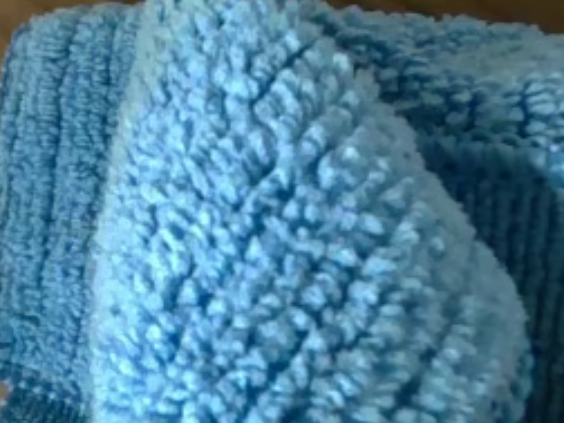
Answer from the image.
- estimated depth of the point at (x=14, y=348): 11.1 cm
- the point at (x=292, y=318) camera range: 6.7 cm
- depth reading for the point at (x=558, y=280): 9.6 cm
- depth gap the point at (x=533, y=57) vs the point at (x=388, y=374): 3.8 cm
